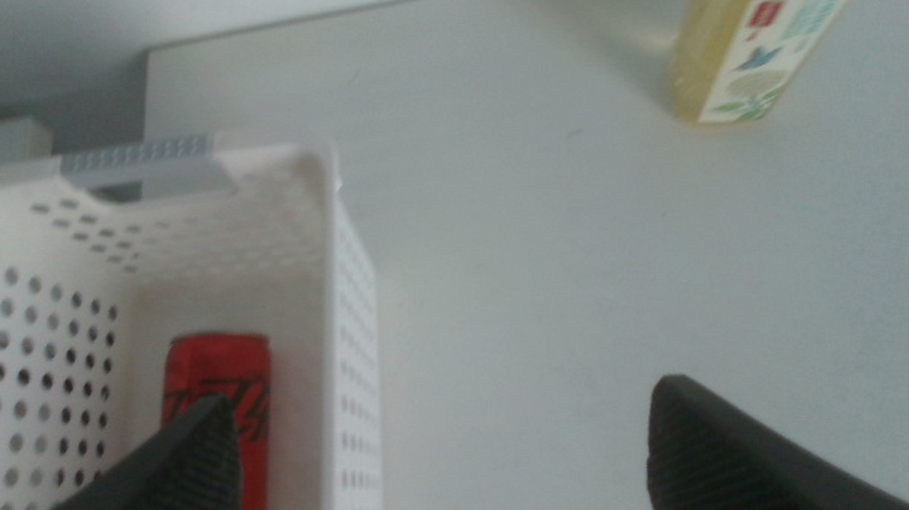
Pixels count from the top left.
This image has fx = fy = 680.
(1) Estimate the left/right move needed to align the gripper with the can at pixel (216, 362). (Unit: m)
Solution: My estimate is 0.112m left.
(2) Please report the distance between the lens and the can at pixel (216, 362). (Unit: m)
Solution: The can at pixel (216, 362) sits about 0.345m away.
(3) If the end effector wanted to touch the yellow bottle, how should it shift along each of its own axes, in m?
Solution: 0.145m right, 0.052m up and 0.230m forward in the gripper frame.
